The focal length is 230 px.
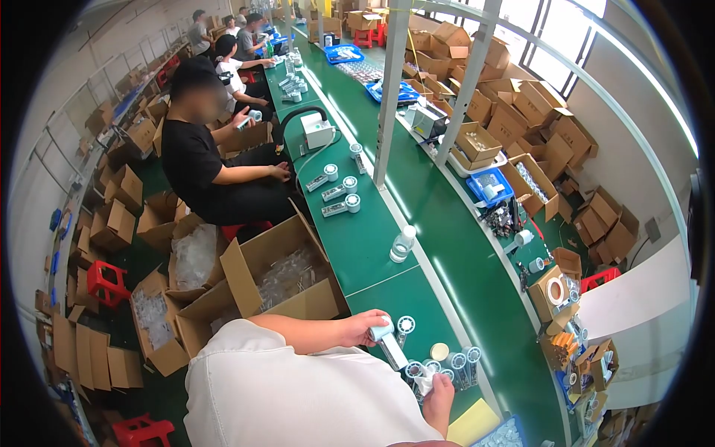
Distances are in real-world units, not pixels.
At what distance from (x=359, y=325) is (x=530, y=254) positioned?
0.891 metres

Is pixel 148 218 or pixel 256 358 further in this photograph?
pixel 148 218

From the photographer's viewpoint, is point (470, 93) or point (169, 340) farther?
point (169, 340)

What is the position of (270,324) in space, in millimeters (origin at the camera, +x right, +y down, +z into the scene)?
(-177, 200, 418)

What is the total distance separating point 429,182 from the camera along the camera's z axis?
49.89 inches

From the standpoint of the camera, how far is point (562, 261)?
138.4cm

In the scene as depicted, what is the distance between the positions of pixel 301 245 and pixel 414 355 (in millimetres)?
989

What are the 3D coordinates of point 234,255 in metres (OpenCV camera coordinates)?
(-0.550, 0.123, 0.919)

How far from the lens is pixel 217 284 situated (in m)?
1.132

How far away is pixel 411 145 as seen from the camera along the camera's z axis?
1241 millimetres

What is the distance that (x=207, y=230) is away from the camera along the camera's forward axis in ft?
4.654

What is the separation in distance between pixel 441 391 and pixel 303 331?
1.242 ft

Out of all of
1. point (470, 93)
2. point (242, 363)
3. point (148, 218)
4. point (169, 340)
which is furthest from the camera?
point (148, 218)

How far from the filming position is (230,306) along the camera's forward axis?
4.457ft

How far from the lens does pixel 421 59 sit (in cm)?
313.8

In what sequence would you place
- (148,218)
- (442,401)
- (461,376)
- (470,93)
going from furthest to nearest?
(148,218) → (470,93) → (461,376) → (442,401)

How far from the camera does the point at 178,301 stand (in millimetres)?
1051

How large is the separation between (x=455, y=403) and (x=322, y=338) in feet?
1.983

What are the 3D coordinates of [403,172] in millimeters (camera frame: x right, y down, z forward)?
(335, -396, 1580)

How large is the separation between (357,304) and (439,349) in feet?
1.087

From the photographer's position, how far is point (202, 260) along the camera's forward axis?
129.1cm

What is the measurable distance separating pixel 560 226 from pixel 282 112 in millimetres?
3074

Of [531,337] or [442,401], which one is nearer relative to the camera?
[442,401]
